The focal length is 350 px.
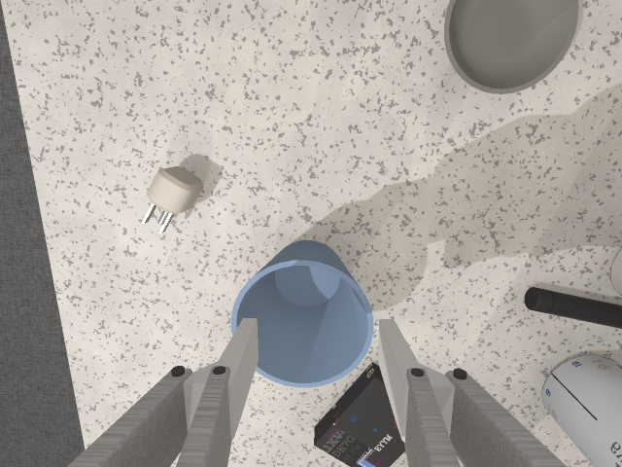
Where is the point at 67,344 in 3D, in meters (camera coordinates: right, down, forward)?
(-0.202, 0.092, 0.286)

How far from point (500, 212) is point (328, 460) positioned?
25.7cm

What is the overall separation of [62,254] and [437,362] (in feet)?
1.005

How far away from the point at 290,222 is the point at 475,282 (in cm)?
14.7

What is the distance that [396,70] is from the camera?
0.731ft

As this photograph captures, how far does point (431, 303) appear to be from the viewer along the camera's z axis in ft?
0.872

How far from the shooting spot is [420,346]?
27.6cm

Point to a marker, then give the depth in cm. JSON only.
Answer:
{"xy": [573, 306], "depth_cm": 24.5}

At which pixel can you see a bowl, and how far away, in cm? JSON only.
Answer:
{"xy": [507, 41], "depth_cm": 21.3}

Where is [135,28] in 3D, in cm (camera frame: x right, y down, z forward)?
(-11.2, -13.1, 22.1)

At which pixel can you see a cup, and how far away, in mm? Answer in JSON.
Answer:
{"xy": [306, 316], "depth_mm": 254}

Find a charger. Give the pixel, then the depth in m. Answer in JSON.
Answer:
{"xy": [172, 194], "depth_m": 0.214}

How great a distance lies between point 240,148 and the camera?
0.239 meters

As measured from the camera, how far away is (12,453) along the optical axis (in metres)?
1.166

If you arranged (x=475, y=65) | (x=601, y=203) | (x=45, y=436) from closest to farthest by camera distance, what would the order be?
(x=475, y=65), (x=601, y=203), (x=45, y=436)

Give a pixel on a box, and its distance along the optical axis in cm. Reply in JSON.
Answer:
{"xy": [362, 425], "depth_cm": 27.4}

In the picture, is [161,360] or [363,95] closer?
[363,95]

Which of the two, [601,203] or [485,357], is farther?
[485,357]

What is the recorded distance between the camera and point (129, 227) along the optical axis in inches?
10.12

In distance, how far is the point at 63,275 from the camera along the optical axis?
0.884 ft

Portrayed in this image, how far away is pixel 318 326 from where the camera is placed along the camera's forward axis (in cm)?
24.2

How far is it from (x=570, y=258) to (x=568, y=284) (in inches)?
0.82
